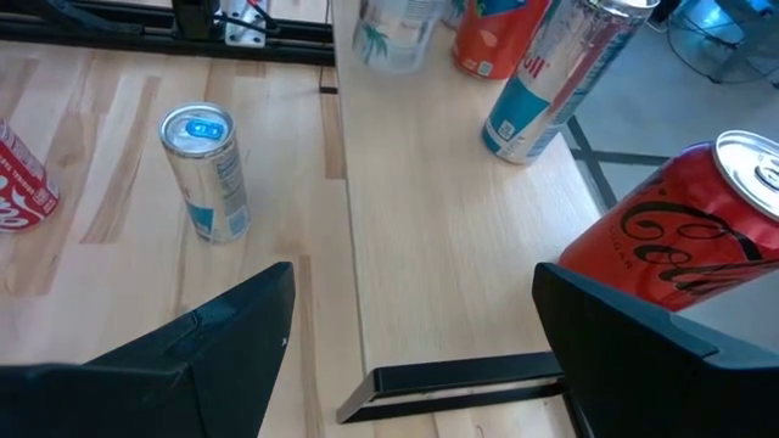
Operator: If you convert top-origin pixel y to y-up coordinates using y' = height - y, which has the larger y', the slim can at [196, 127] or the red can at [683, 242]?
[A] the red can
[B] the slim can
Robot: B
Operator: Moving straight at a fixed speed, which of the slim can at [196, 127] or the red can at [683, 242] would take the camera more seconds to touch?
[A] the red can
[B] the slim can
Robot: B
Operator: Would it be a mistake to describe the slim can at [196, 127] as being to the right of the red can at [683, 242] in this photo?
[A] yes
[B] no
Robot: A
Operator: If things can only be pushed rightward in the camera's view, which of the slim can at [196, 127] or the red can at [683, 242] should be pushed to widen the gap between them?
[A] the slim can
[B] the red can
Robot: B
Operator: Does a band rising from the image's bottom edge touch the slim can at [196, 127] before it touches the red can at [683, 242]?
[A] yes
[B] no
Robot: B
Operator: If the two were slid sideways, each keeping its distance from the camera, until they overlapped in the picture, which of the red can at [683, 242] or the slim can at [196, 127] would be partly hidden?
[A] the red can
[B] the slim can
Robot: B
